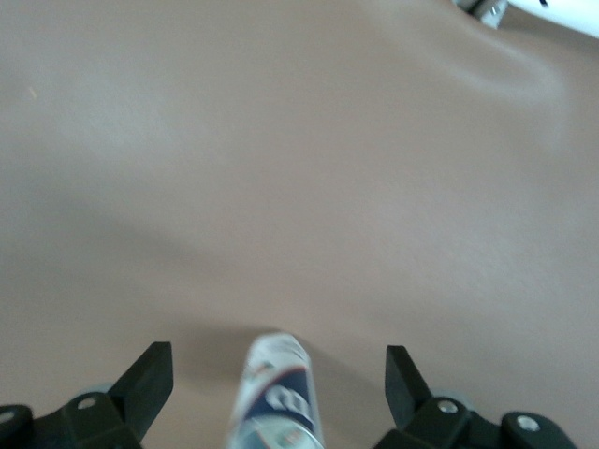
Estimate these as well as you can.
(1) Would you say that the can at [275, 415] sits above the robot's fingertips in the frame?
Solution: no
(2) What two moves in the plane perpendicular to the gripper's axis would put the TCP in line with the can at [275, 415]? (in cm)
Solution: 1.2 centimeters left and 10.3 centimeters down
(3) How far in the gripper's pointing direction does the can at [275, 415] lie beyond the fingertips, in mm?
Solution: 124 millimeters
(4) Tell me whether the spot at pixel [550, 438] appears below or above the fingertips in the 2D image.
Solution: below
